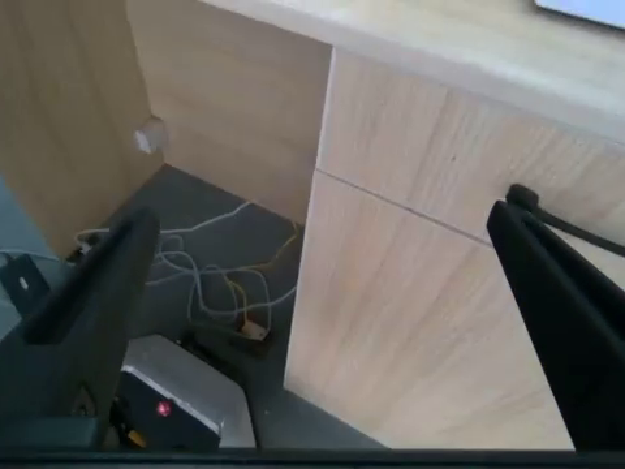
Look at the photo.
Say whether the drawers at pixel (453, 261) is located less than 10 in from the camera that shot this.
No.
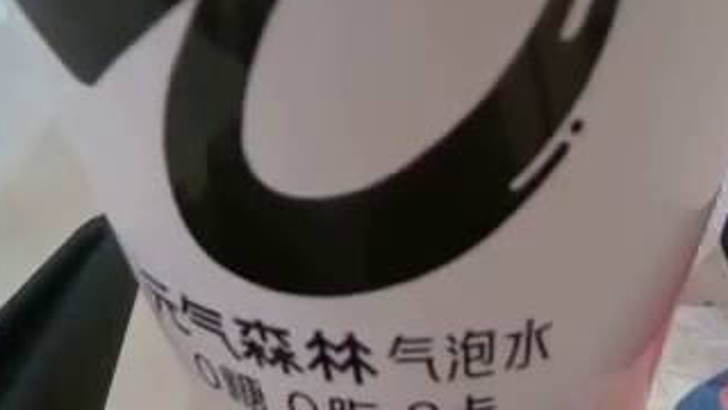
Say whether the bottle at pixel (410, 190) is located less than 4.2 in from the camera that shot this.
Yes.
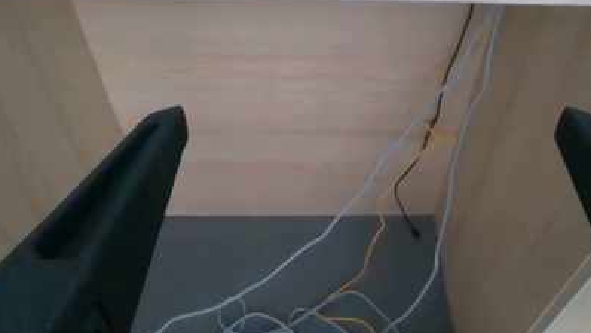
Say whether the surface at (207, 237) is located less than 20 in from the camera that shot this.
No.
